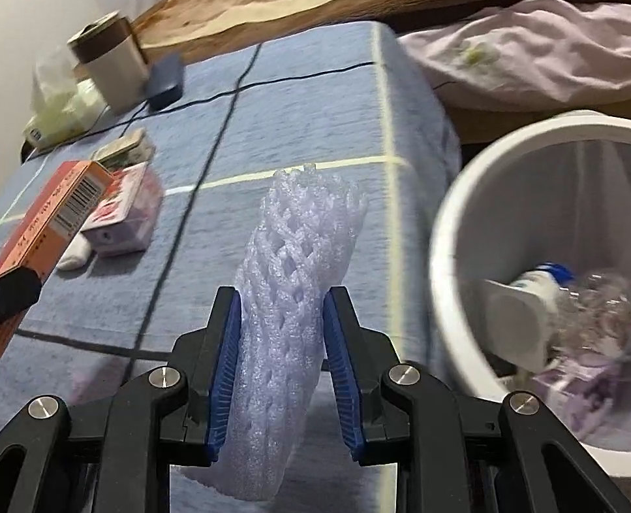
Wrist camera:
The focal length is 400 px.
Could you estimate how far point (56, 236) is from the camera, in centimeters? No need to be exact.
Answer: 16
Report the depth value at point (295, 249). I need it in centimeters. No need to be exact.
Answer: 12
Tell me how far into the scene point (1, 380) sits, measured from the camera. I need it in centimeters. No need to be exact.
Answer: 24
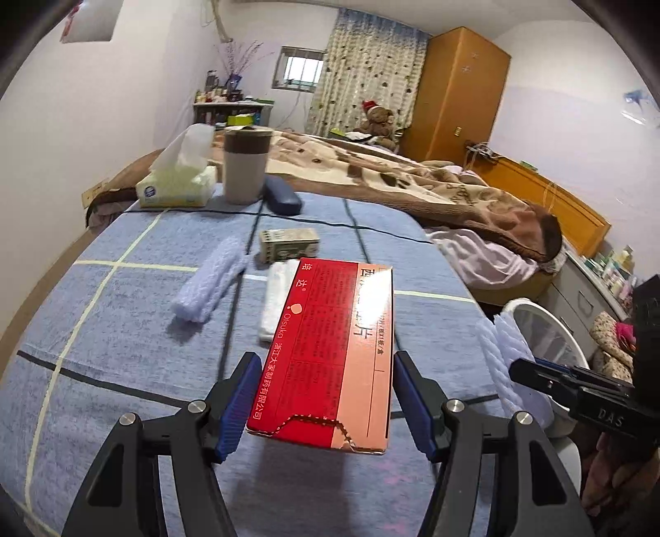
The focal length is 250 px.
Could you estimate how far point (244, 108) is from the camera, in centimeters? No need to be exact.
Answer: 186
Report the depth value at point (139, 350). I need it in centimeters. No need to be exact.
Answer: 17
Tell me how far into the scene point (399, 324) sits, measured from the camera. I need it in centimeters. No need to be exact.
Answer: 26
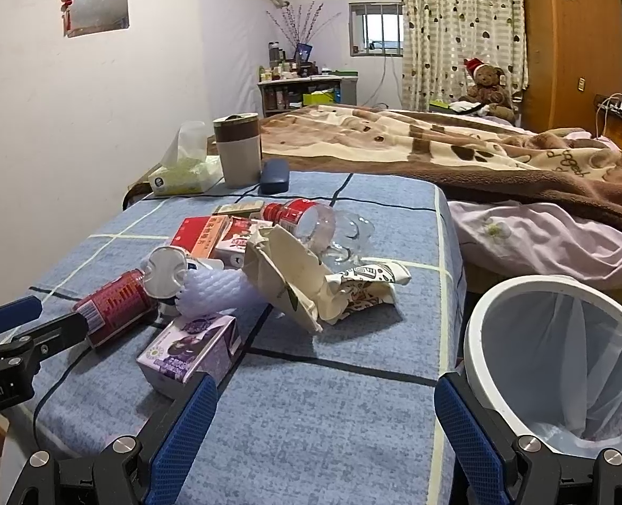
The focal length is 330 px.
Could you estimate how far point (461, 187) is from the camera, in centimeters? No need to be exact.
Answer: 64
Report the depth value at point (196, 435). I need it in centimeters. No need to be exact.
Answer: 9
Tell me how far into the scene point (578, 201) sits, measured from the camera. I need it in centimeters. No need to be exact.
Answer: 56
